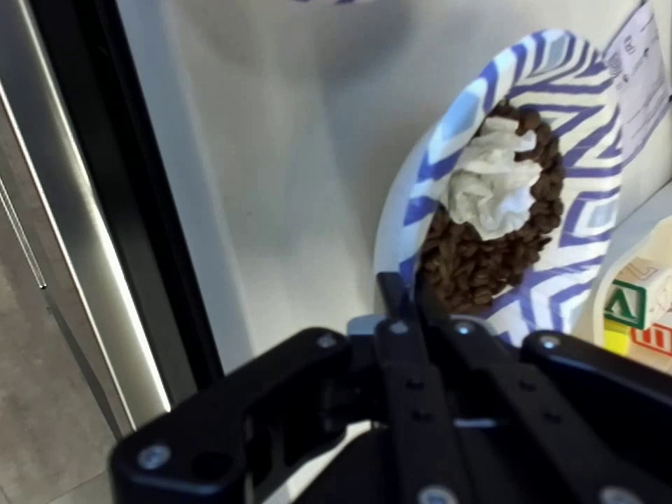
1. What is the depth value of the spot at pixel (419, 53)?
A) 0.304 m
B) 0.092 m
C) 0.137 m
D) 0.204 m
D
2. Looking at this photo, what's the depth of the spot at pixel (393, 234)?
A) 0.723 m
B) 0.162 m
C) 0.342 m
B
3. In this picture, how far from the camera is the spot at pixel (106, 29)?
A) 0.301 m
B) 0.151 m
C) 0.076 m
B
